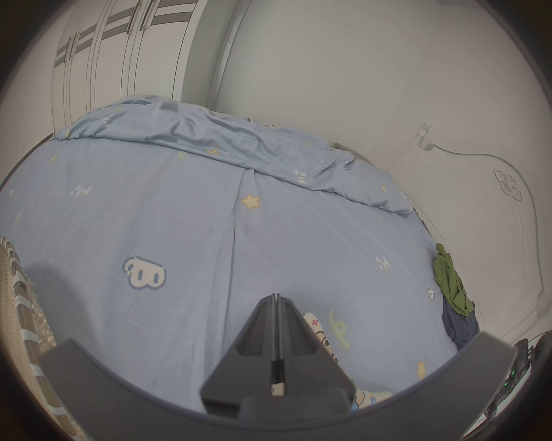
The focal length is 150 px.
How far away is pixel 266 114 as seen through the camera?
3.620 ft

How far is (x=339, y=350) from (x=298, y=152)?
0.43 meters

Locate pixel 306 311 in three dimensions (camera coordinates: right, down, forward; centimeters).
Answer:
(3.7, 11.0, 16.1)

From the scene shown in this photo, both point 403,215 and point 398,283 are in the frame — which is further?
point 403,215

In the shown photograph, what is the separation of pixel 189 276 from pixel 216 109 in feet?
4.57

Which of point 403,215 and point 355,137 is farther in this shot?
point 355,137

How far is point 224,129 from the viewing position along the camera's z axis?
33.9 cm

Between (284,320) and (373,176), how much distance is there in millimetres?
633

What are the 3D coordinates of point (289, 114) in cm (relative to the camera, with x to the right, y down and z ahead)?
(11.9, -91.6, 111.0)

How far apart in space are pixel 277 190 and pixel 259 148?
0.13 m

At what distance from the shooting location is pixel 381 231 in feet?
1.23

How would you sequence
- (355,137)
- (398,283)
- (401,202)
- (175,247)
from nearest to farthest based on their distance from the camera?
(175,247)
(398,283)
(401,202)
(355,137)

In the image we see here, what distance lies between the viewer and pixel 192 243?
0.563 ft

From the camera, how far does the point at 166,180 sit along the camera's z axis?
0.23m

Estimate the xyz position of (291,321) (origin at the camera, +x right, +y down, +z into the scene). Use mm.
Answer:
(9, 53, 69)

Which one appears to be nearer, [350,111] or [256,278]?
[256,278]

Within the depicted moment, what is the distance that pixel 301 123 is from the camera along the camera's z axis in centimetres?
117.0

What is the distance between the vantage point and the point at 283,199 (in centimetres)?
30.3

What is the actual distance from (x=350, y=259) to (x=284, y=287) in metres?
0.15

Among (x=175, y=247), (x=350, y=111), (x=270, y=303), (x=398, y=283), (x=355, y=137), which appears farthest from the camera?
(x=355, y=137)

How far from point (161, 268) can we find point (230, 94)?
1.37m

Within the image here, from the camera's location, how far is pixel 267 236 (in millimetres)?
223

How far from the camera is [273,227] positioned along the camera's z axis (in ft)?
0.79
